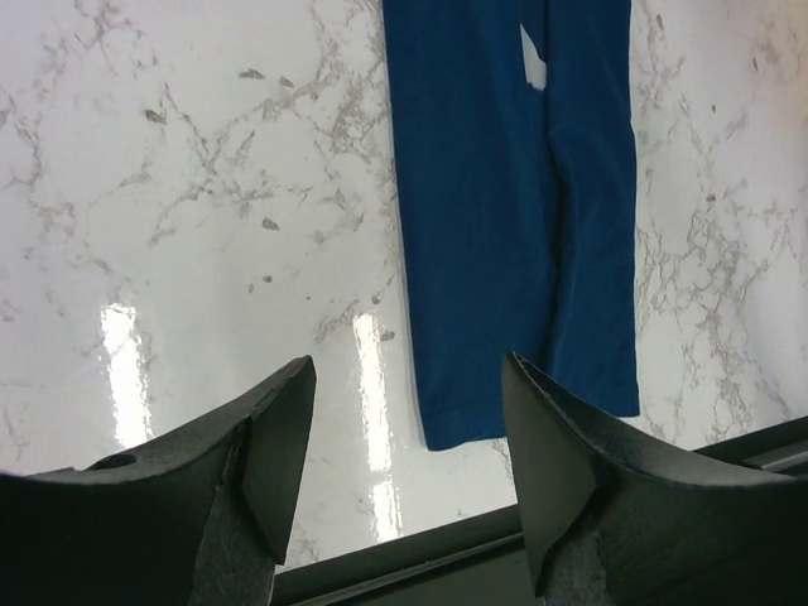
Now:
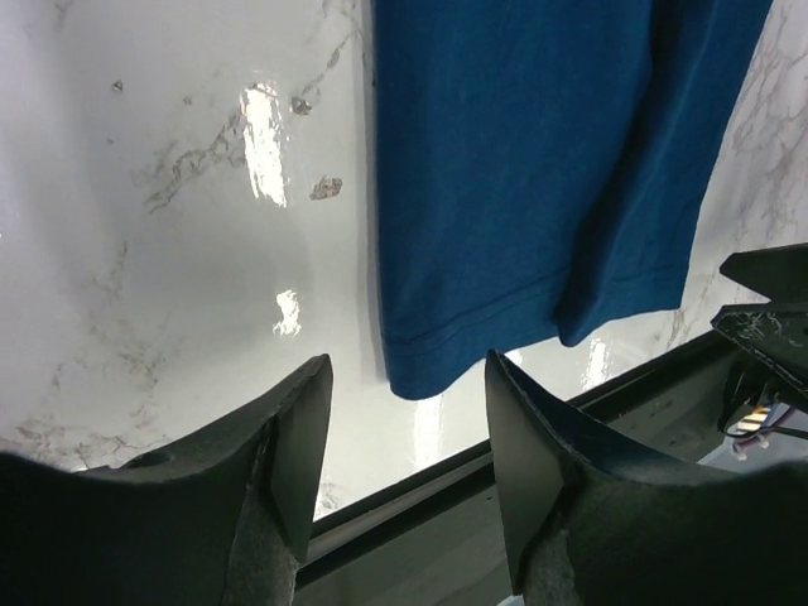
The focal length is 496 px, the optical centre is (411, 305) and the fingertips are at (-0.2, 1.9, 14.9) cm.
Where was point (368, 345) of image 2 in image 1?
[413, 425]
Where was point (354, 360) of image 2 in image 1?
[405, 432]
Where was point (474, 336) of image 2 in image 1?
[475, 418]
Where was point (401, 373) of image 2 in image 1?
[431, 432]
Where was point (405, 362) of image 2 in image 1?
[433, 426]
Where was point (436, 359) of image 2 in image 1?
[449, 427]
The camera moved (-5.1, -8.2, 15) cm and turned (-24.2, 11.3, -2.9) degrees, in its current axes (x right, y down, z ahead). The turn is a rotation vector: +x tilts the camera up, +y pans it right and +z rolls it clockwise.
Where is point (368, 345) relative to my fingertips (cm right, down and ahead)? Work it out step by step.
In image 1: (413, 425)
Lens distortion: small
With the camera's turn undone = (413, 425) rotated by (24.2, -11.3, 2.9) degrees = (312, 209)
Shift in y = 209 - 345 = -136 px
Pixels from centre = 209 - 305 = -96 px
Depth = (focal length · move down - pixels from centre · move ahead) / shift = (496 · (-8.2) - (-96) · 15) / (-136) = (-4067.2 - (-1440)) / (-136) = -2627.2 / (-136) = 19.3 cm
Right of the camera = (x - centre x) · depth / focal length = (368 - 411) · 19.3 / 496 = -1.7 cm
Down from the camera = (y - centre y) · depth / focal length = (345 - 305) · 19.3 / 496 = 1.6 cm
Offset = (right, down, depth) - fingertips = (-1.7, 1.6, 19.3) - (-0.2, 1.9, 14.9) = (-1.5, -0.3, 4.4) cm
Between the fingers? no
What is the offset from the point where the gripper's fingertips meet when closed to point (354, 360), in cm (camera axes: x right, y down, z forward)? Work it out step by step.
In image 1: (405, 432)
Lens distortion: small
With the camera's turn undone = (405, 432) rotated by (24.2, -11.3, 2.9) degrees = (304, 216)
Shift in y = 216 - 360 = -144 px
Pixels from centre = 216 - 305 = -89 px
Depth = (focal length · move down - pixels from centre · move ahead) / shift = (496 · (-8.2) - (-89) · 15) / (-144) = (-4067.2 - (-1335)) / (-144) = -2732.2 / (-144) = 19.0 cm
Right of the camera = (x - centre x) · depth / focal length = (354 - 411) · 19.0 / 496 = -2.2 cm
Down from the camera = (y - centre y) · depth / focal length = (360 - 305) · 19.0 / 496 = 2.1 cm
Offset = (right, down, depth) - fingertips = (-2.2, 2.1, 19.0) - (-0.2, 1.9, 14.9) = (-2.0, 0.2, 4.1) cm
Between the fingers? no
